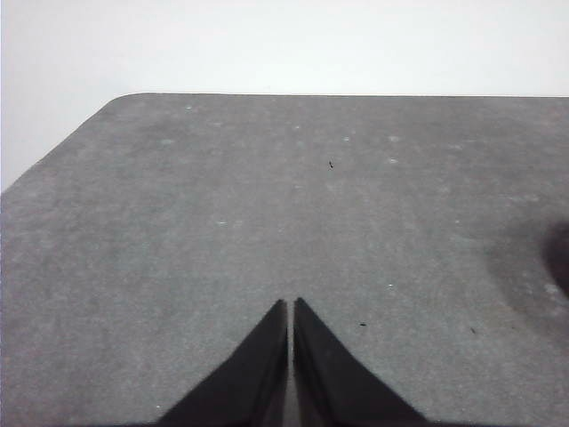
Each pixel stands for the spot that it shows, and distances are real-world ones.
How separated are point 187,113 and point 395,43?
1.176 feet

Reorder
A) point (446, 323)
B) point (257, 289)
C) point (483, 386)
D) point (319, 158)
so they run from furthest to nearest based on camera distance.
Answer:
1. point (319, 158)
2. point (257, 289)
3. point (446, 323)
4. point (483, 386)

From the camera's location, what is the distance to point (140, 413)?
218 millimetres

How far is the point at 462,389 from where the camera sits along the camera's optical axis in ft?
0.76

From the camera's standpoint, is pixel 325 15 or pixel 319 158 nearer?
pixel 319 158

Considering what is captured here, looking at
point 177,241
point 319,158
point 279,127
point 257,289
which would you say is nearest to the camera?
point 257,289

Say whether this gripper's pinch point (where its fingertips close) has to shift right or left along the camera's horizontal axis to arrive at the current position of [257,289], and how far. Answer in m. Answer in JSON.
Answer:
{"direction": "left", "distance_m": 0.026}

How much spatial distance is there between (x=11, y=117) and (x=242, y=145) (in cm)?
47.8

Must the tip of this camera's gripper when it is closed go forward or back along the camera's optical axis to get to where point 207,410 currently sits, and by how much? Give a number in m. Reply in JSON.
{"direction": "back", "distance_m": 0.053}

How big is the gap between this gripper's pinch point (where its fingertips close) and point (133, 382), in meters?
0.16

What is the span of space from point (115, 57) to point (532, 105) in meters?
0.70

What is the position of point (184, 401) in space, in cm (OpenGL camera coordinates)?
(-1.9, -3.4, -7.3)

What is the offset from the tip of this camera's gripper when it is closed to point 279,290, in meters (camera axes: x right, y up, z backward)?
(-0.010, -0.027, -0.174)

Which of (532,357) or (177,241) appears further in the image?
(177,241)

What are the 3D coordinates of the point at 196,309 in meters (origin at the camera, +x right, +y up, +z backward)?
(-0.066, -0.066, -0.282)

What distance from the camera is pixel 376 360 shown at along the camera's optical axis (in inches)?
9.75

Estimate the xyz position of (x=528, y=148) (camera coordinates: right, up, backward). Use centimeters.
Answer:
(31.0, 8.6, -53.0)

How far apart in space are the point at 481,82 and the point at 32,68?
0.76m

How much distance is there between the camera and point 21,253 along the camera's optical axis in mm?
330

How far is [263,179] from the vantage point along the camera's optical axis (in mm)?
445

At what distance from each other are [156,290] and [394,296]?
6.86 inches

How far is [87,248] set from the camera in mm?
336

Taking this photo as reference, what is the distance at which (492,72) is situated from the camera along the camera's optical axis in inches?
27.59

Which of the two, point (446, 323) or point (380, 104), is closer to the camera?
point (446, 323)

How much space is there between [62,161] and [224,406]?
48.5 cm

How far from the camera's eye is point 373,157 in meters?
0.50

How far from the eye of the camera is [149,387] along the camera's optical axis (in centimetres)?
23.1
